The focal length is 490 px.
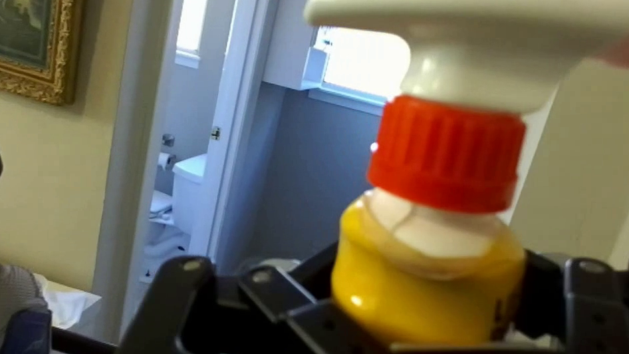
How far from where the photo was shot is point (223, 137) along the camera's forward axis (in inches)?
88.31

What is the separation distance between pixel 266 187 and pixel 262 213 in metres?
0.163

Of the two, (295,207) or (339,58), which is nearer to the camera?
(339,58)

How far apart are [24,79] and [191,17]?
177.6 centimetres

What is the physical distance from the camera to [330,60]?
2.609 metres

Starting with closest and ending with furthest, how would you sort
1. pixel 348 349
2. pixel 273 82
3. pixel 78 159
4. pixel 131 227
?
1. pixel 348 349
2. pixel 78 159
3. pixel 131 227
4. pixel 273 82

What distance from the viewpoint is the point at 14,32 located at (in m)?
1.040

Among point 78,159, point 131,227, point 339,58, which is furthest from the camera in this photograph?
point 339,58

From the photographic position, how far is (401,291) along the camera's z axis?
105 millimetres

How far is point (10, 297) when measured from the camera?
216 millimetres

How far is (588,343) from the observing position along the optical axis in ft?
0.286

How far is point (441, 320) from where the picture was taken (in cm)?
10.5

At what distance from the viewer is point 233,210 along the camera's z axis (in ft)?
8.159

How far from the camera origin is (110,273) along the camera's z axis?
1.283 metres

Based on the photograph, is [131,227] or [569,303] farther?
[131,227]

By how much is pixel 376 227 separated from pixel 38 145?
1209 millimetres

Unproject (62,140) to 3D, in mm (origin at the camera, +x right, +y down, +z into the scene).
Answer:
(-574, -84, 1118)

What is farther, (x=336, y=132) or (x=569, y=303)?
(x=336, y=132)

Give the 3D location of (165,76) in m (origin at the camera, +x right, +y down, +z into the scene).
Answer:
(-0.382, -0.256, 1.249)

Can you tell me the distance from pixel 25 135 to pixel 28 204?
0.167m

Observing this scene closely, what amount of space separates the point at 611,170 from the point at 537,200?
0.495ft

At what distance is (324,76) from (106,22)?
5.524 ft

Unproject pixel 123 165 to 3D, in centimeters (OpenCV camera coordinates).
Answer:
(-46.5, -2.8, 119.0)
